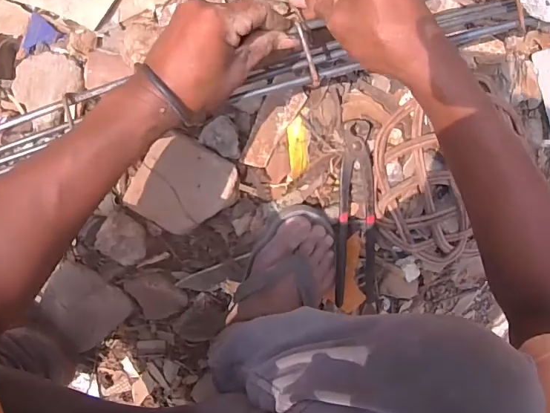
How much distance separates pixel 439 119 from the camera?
291mm

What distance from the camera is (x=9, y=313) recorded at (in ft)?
0.842

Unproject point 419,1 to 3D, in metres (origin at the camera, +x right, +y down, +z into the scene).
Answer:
(0.100, -0.130, 0.269)

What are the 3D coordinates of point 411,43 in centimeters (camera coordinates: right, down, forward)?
(9.0, -9.9, 26.7)

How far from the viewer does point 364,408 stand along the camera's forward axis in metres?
0.198

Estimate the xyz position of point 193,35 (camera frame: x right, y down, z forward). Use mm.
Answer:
(-53, -115, 288)

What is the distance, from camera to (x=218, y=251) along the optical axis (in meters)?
0.568

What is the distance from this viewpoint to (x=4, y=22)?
449 millimetres

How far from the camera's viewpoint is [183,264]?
0.575 metres

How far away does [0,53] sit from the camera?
1.493ft

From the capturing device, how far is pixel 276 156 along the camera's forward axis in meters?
0.527

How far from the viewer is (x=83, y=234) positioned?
54.1 centimetres
